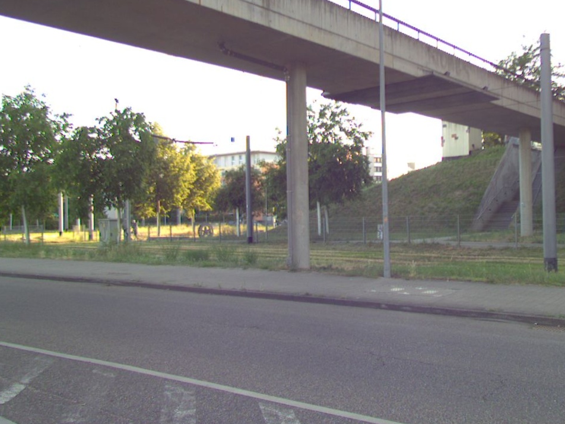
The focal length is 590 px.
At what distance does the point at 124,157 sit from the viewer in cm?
2334

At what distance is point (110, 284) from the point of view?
1536cm

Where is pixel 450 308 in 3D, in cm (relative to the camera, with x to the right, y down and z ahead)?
(283, 158, 984)

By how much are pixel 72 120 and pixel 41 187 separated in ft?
17.6

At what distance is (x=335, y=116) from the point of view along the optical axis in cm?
3340

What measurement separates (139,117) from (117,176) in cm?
247

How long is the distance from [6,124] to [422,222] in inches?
992

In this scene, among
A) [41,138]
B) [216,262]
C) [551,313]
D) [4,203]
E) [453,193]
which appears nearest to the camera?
[551,313]

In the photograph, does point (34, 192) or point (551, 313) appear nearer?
point (551, 313)

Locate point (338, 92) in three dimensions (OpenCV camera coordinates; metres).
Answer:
(2.05, -4.21, 21.34)

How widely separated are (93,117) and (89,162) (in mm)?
1891

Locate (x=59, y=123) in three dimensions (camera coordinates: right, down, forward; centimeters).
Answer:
(-1068, -413, 2895)

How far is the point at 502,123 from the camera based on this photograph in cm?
2900

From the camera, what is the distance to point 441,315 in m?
9.75

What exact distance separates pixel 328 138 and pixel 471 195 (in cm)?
1147

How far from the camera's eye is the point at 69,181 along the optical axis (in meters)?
24.1

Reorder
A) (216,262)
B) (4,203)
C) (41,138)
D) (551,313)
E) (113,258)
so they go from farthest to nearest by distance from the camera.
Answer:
(4,203)
(41,138)
(113,258)
(216,262)
(551,313)

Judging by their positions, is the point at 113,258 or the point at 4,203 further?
the point at 4,203

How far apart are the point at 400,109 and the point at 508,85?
16.2 feet

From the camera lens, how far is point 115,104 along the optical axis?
29060 mm

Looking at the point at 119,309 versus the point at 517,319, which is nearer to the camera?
the point at 517,319

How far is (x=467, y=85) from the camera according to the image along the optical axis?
20.7 metres

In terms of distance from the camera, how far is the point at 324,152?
33.4 metres
